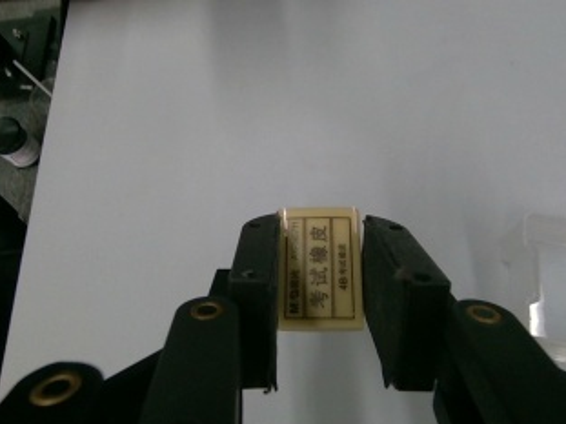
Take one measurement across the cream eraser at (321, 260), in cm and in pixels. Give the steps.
Actual size ≈ 2.8 cm
Opposite edges: (321, 208), (321, 330)
Size in the image = 330 − 208 = 122 px
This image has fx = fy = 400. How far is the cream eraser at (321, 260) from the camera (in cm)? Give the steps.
Distance from the camera = focal length × actual size ÷ size in the image = 400 × 2.8 ÷ 122 = 9.2 cm
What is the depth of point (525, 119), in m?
0.174
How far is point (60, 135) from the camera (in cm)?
19.2
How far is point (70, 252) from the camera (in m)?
0.168
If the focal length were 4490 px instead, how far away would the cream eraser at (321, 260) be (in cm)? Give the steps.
Distance from the camera = focal length × actual size ÷ size in the image = 4490 × 2.8 ÷ 122 = 103.0 cm
